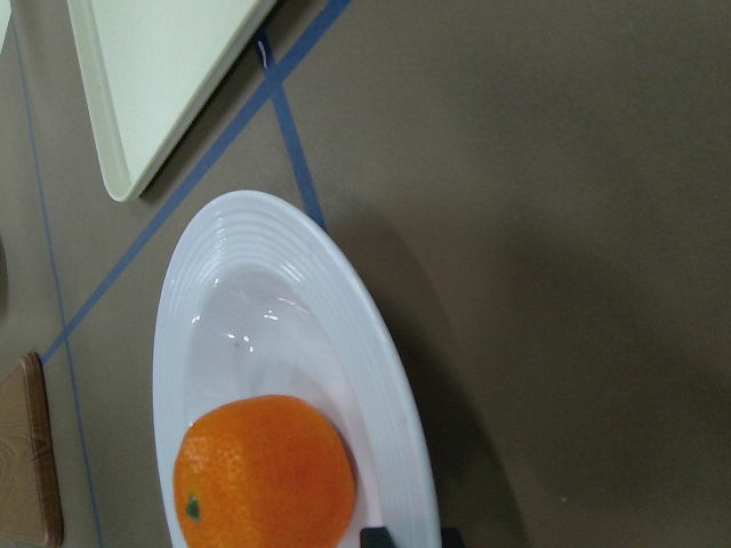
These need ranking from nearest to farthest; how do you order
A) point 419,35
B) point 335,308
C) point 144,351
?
point 335,308
point 419,35
point 144,351

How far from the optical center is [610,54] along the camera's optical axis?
5.60 inches

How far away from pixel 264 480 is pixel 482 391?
0.079 meters

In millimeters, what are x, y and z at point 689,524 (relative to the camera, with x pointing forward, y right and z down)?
(135, 83, 65)

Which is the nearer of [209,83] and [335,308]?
[335,308]

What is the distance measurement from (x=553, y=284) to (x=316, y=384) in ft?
0.342

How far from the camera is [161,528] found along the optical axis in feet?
1.231

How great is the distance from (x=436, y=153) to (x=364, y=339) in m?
0.076

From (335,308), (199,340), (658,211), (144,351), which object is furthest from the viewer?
(144,351)

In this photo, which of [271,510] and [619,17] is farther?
[271,510]

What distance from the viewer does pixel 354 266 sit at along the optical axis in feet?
0.715

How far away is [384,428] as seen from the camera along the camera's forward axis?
0.462 feet

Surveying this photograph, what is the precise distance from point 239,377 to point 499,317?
13.7 centimetres

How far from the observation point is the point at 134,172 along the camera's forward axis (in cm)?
37.0

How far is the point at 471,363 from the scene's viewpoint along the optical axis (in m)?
0.178

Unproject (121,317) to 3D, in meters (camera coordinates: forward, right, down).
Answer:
(0.409, -0.190, 0.035)

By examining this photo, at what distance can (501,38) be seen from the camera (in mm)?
165

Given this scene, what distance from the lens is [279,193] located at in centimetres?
25.3

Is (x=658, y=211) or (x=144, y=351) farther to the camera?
(x=144, y=351)

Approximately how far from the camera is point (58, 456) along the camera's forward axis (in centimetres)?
56.5

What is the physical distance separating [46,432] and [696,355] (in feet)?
2.124

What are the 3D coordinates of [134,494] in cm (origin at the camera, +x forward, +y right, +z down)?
(41.1, -18.1, 17.4)

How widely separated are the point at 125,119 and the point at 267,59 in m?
0.177
